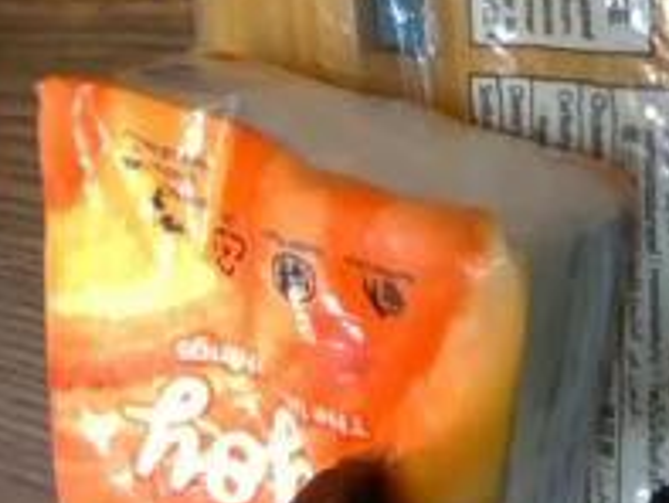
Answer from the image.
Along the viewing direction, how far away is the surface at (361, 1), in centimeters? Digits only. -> 10.9
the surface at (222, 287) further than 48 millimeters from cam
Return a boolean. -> true
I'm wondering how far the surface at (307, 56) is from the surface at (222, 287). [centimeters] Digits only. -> 2.7
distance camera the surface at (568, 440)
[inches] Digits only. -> 3.9
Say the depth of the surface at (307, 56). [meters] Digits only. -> 0.116
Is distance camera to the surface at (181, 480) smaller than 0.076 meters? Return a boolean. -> false
